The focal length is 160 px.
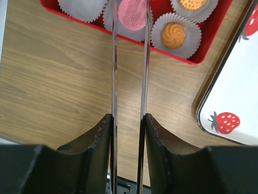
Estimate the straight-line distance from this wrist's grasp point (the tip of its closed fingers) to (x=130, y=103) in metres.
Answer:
0.169

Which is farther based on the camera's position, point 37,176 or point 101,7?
point 101,7

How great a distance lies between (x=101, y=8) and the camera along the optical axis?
244mm

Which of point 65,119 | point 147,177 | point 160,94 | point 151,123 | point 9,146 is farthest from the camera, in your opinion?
point 147,177

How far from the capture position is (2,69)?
1.009 ft

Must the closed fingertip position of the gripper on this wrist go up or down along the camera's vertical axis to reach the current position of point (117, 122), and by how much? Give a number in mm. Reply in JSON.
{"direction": "down", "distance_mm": 35}

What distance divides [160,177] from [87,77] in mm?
263

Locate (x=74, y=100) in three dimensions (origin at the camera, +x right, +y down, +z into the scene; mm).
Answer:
(-114, 5, 321)

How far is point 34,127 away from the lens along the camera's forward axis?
1.129 feet

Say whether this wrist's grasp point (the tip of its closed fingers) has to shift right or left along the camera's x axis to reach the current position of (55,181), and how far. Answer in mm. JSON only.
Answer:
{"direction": "left", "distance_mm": 20}

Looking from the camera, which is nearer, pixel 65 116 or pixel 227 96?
pixel 227 96

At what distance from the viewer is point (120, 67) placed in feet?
0.973

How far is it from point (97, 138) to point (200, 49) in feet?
0.758

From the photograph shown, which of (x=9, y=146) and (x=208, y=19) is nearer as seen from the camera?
(x=9, y=146)

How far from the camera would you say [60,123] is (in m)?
0.339

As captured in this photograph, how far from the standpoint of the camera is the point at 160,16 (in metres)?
0.243

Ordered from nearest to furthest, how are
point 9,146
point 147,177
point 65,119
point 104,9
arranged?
1. point 9,146
2. point 104,9
3. point 65,119
4. point 147,177

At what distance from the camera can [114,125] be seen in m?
0.146

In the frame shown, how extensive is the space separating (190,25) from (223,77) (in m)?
0.115

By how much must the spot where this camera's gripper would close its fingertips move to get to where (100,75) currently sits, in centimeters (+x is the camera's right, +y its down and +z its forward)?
(-5.6, -6.1, 15.4)

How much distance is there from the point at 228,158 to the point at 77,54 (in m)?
0.301

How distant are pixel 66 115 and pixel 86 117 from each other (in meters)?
0.041

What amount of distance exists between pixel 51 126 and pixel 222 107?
0.356 meters

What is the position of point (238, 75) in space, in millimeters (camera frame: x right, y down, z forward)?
(202, -41, 290)

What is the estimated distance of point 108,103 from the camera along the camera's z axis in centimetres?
32.0

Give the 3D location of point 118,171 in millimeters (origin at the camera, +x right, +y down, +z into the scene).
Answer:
(-28, 172, 371)

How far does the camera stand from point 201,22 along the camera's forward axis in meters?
0.262
